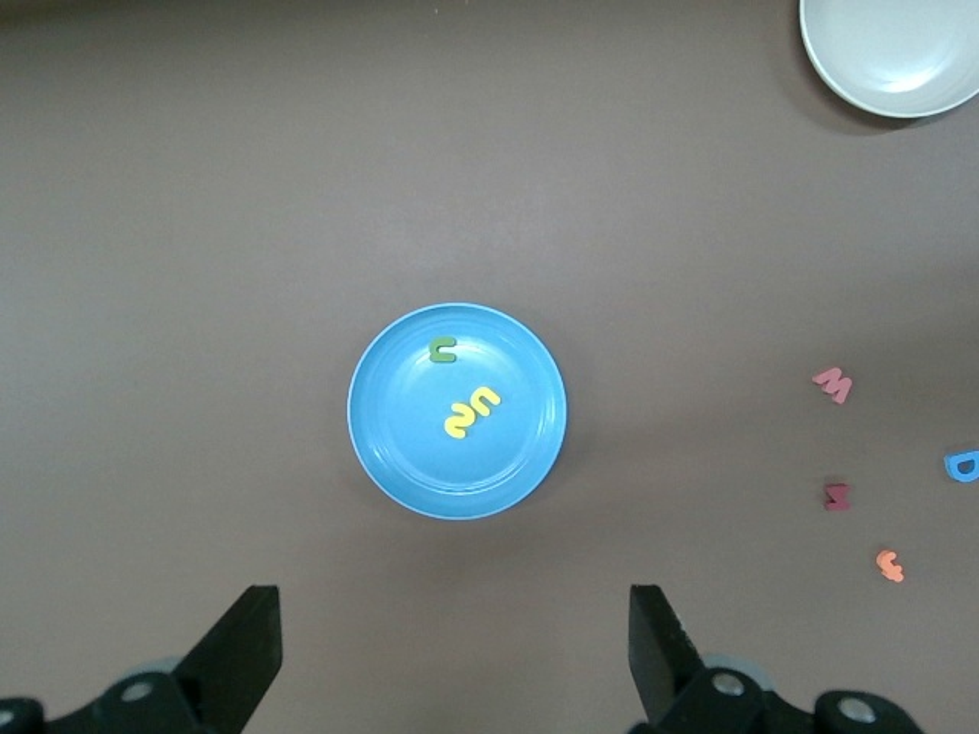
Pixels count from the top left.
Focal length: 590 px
sideways offset of the blue plate at (392, 457) from fingertips (mm; positive means right): -85
tool tip to the blue plate at (392, 457) along axis (mm): 383
